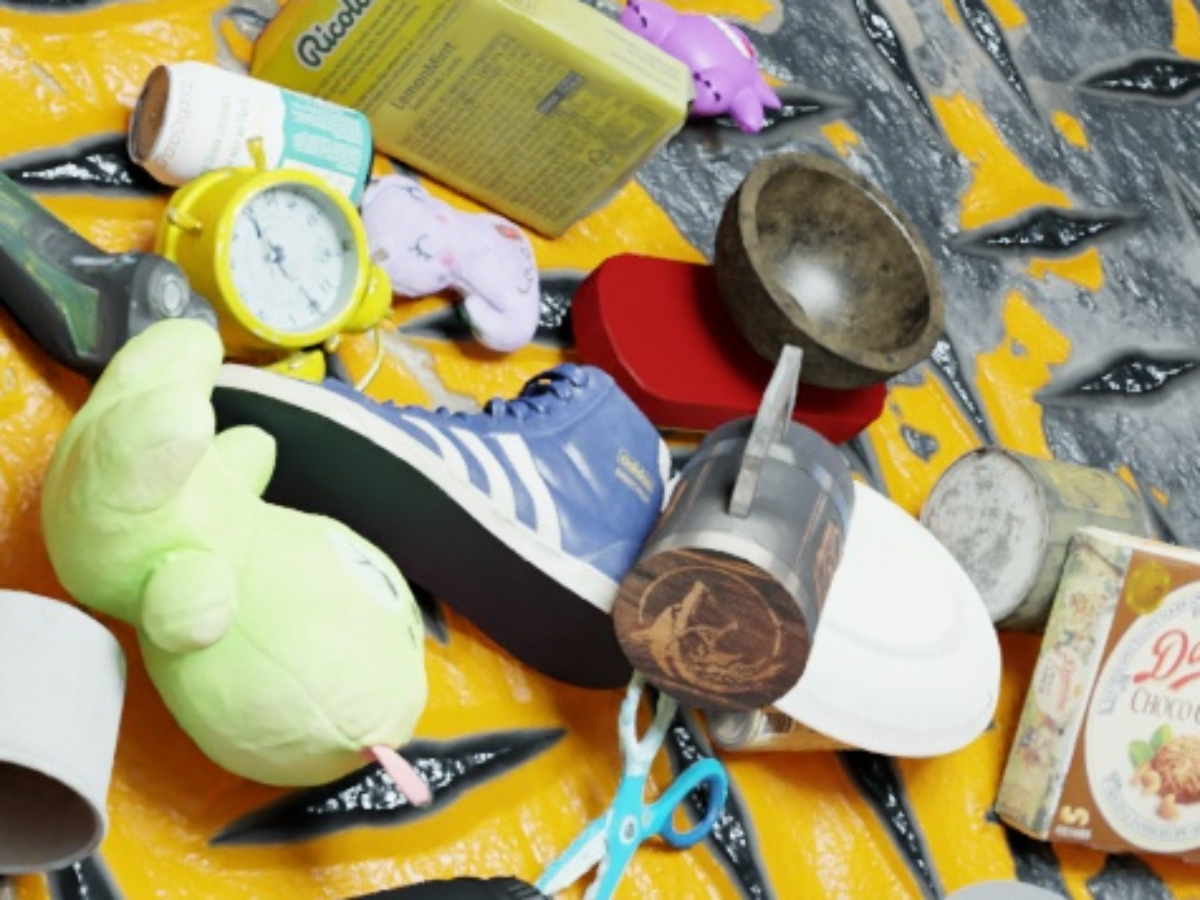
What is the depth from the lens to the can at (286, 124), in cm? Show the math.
Edges: (130, 121), (373, 143)
Physical size parallel to the image plane ≈ 10.8 cm
Size in pixels = √((373 − 130)² + (143 − 121)²) = 244 px
Focal length ≈ 2320 px
Depth = focal length × physical size / size in pixels = 2320 × 10.8 / 244 = 102.7 cm
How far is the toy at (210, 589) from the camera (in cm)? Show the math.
Edges: (96, 382), (422, 801)
Physical size parallel to the image plane ≈ 19.8 cm
Size in pixels = √((422 − 96)² + (801 − 382)²) = 531 px
Depth = focal length × physical size / size in pixels = 2320 × 19.8 / 531 = 86.5 cm
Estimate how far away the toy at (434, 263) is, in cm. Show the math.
Edges: (359, 204), (540, 312)
Physical size parallel to the image plane ≈ 9.7 cm
Size in pixels = √((540 − 359)² + (312 − 204)²) = 211 px
Depth = focal length × physical size / size in pixels = 2320 × 9.7 / 211 = 106.7 cm
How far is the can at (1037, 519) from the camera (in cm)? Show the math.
Edges: (984, 604), (1135, 486)
Physical size parallel to the image plane ≈ 9.5 cm
Size in pixels = √((1135 − 984)² + (604 − 486)²) = 192 px
Depth = focal length × physical size / size in pixels = 2320 × 9.5 / 192 = 114.8 cm
